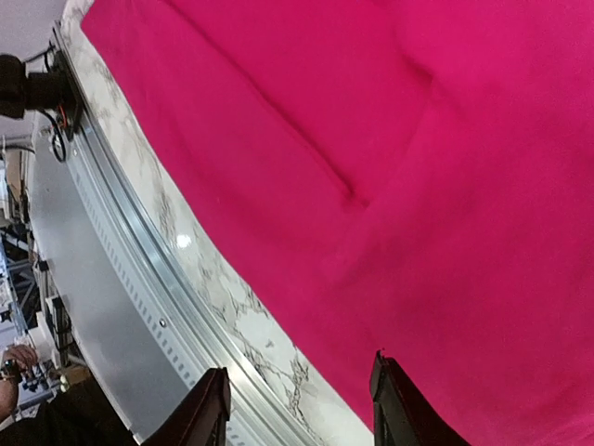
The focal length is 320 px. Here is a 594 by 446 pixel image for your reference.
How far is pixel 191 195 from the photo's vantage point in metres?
0.222

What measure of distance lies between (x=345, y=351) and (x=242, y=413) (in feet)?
0.501

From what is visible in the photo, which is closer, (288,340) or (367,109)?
(367,109)

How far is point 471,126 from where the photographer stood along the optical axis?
12.2cm

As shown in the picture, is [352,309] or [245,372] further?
[245,372]

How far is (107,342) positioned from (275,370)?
1.221 feet

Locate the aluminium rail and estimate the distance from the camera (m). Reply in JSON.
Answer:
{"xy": [122, 280], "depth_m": 0.347}

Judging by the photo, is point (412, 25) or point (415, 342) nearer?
point (412, 25)

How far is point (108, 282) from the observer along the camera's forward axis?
0.378 m

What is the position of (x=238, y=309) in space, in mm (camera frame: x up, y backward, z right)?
(-66, -232, -38)

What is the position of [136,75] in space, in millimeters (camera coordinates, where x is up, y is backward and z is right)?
(135, -254, -142)

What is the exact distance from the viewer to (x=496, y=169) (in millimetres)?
118

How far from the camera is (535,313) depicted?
0.115m

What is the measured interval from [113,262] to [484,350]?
1.266ft

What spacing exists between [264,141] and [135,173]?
170mm

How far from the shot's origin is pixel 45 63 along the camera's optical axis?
0.399 meters

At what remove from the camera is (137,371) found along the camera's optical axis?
1.269 feet

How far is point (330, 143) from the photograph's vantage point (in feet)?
0.537
